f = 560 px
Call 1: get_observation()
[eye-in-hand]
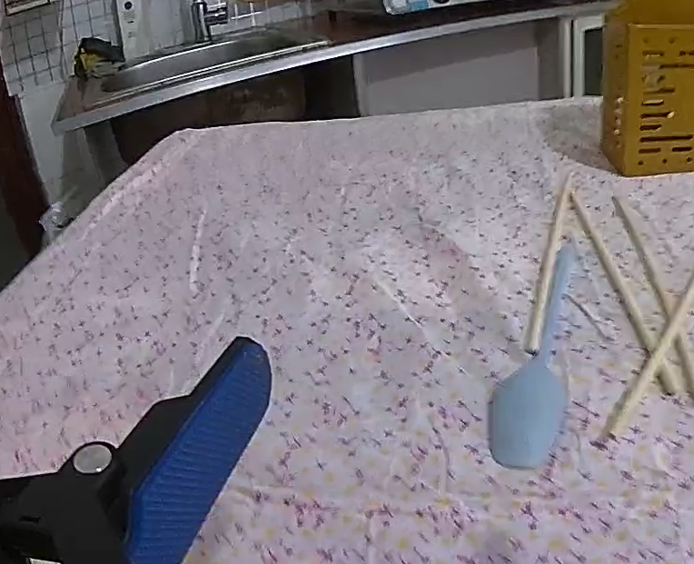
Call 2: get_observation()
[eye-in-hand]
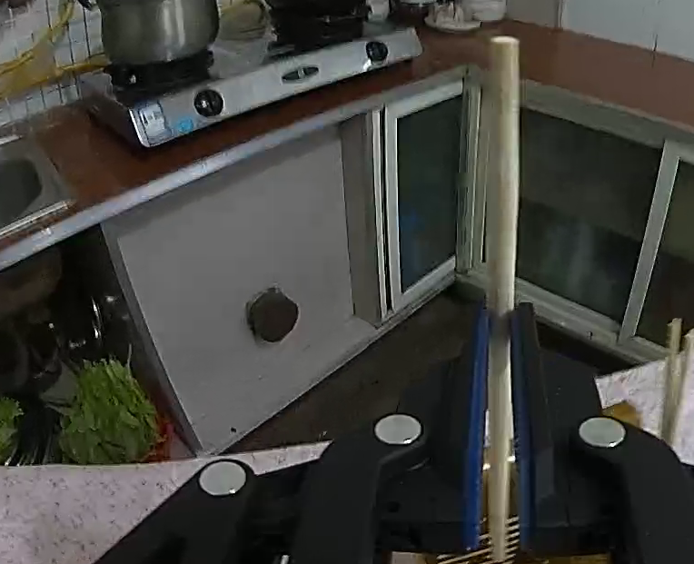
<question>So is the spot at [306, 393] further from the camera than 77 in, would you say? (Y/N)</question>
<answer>N.</answer>
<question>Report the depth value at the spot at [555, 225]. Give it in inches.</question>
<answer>52.5</answer>
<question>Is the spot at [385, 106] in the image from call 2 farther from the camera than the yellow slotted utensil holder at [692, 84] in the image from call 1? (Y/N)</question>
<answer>Y.</answer>
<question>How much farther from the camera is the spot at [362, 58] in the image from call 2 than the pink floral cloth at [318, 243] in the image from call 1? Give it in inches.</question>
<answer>28.1</answer>
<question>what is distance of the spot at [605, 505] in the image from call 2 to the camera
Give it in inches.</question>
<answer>2.8</answer>
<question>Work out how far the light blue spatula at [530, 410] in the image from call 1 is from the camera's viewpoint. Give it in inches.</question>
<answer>9.6</answer>
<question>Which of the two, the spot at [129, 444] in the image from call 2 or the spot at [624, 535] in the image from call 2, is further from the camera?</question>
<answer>spot at [129, 444] in the image from call 2</answer>
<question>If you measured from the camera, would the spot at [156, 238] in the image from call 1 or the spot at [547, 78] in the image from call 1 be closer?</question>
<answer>spot at [156, 238] in the image from call 1</answer>
